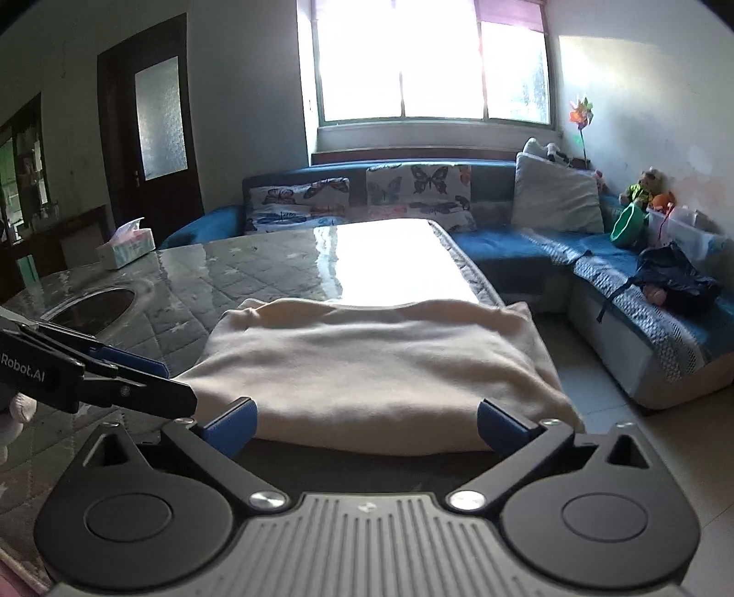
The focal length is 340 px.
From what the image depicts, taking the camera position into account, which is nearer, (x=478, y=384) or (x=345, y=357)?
(x=478, y=384)

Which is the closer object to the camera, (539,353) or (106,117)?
(539,353)

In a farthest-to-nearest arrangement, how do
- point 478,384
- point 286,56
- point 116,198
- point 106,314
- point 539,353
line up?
point 116,198
point 286,56
point 106,314
point 539,353
point 478,384

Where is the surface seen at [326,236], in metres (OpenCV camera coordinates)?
(-0.073, -0.149, 0.609)

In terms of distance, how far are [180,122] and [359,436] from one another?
9.228ft

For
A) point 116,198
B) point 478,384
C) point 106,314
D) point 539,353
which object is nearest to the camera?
point 478,384

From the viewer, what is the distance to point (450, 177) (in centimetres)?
178.7

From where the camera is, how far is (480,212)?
73.18 inches

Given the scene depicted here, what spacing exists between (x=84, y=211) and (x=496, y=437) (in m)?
3.140

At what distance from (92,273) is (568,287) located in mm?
1776

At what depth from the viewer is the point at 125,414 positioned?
0.217 meters

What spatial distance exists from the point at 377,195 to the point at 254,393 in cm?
179.0

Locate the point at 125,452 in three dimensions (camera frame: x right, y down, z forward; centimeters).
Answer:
(-5.7, 3.1, 6.1)

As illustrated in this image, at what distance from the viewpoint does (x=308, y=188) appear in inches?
71.63

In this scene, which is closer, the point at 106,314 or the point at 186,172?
the point at 106,314

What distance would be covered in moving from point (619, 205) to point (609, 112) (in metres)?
0.727

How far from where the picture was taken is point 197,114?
1.753m

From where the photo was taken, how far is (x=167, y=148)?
212.1 centimetres

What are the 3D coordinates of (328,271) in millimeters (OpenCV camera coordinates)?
(-50, -62, 450)

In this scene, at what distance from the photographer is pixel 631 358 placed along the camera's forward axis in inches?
37.20

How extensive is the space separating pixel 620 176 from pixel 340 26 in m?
2.400

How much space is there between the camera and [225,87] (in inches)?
66.33

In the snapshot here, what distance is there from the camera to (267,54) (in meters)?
1.596
